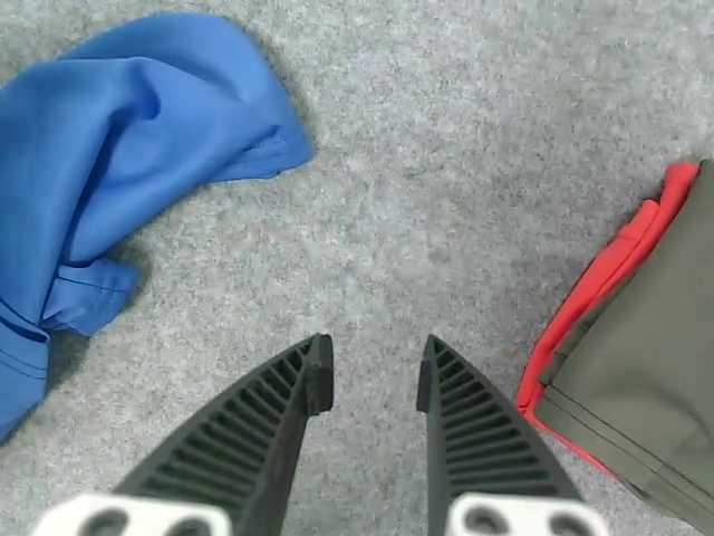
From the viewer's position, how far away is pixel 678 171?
0.291m

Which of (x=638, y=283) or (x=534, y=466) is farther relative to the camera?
(x=638, y=283)

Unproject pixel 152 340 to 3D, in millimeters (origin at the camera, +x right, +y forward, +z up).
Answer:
(-119, 278, -39)

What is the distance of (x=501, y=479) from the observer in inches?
3.38

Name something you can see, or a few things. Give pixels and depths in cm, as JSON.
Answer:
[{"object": "blue shirt", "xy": [113, 133], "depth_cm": 23.7}, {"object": "folded olive shirt", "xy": [642, 370], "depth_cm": 26.2}, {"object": "red shirt", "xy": [597, 296], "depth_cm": 28.5}]

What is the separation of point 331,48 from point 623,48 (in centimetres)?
17.3

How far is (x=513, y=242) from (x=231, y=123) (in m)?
0.170

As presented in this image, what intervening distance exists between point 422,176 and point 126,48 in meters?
0.165

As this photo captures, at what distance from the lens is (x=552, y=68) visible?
297 millimetres

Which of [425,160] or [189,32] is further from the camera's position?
[425,160]

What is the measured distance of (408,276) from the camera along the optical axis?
29.1cm

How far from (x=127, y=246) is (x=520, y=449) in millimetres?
247

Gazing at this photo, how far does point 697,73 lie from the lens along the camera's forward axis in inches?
12.06

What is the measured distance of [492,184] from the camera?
0.295 m

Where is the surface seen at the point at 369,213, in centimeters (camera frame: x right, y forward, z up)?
(0.1, 28.8, 3.1)

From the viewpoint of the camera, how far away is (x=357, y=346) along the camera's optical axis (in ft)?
0.950

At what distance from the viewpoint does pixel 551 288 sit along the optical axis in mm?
300

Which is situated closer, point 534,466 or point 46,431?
point 534,466
